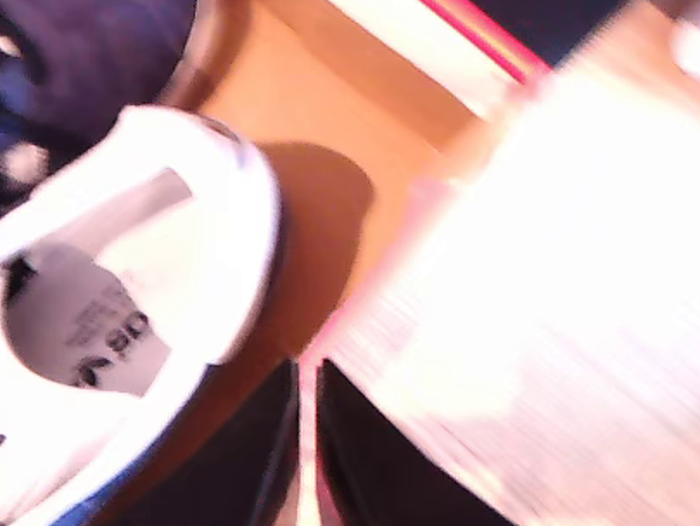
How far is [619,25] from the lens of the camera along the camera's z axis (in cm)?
30.7

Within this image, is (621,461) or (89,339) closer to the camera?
(89,339)

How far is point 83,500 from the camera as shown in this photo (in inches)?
7.51

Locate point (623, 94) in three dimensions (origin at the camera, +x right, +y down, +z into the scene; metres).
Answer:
(0.103, -0.064, 0.304)

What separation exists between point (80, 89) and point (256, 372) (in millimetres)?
115

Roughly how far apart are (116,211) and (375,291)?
0.350 ft

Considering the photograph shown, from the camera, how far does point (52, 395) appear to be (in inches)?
7.85

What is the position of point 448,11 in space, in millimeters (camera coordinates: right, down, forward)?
(23, -60, 185)

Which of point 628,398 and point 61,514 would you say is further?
point 628,398

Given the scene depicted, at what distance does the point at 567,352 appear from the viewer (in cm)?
29.1

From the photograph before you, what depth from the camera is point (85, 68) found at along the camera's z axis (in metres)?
0.241

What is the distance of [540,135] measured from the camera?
301 millimetres

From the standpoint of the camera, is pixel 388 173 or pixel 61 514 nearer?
pixel 61 514

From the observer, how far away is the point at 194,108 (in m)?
0.294

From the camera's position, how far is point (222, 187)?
0.653 feet

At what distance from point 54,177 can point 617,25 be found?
0.712ft

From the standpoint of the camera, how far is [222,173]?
0.647 feet

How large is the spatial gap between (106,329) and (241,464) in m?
0.136

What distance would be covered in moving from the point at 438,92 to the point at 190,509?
6.07 inches

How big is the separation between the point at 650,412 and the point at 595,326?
0.112 feet

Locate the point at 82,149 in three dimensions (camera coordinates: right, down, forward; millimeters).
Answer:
(-86, -36, 245)
